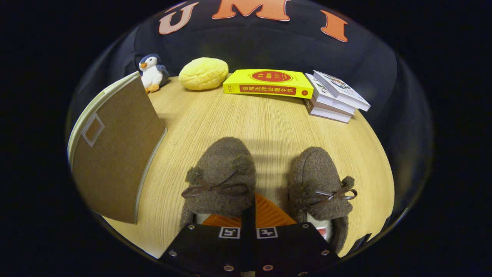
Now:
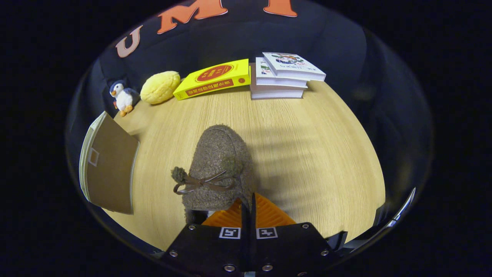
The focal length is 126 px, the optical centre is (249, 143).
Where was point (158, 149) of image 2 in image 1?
[199, 144]
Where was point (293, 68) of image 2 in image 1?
[349, 94]
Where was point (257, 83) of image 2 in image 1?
[318, 99]
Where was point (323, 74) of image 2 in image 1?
[368, 105]
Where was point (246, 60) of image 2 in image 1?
[301, 74]
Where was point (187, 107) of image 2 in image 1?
[239, 104]
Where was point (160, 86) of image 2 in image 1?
[210, 70]
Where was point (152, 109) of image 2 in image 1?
[187, 95]
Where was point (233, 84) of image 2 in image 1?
[295, 94]
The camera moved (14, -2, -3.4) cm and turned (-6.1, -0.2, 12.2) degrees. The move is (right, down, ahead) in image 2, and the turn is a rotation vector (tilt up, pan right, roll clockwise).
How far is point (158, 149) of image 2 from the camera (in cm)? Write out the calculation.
Same point in image 1: (199, 144)
Lens distortion: too large to triangulate
Depth by eye ~ 26.3 cm
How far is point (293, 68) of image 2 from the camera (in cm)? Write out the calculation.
Same point in image 1: (349, 94)
Lens distortion: too large to triangulate
Depth by eye ~ 28.1 cm
